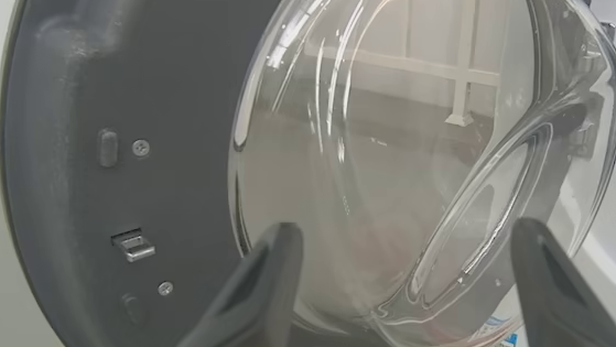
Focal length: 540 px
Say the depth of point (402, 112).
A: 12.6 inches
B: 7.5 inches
A

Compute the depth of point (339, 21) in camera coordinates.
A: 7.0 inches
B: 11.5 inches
B

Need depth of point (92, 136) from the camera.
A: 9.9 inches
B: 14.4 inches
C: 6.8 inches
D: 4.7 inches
A

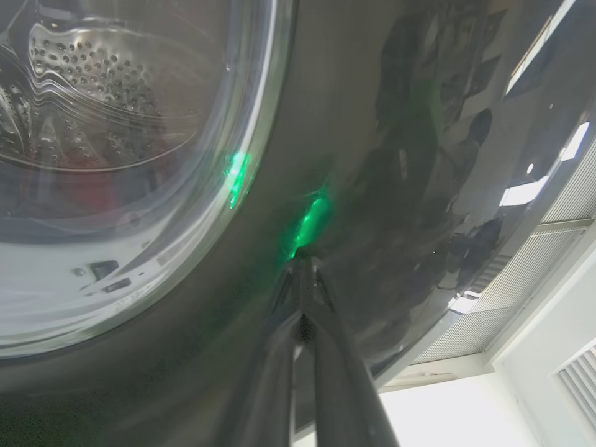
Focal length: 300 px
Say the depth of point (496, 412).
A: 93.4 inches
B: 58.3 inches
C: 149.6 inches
A

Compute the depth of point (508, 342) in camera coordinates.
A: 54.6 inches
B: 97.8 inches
B

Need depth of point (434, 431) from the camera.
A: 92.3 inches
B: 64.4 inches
A

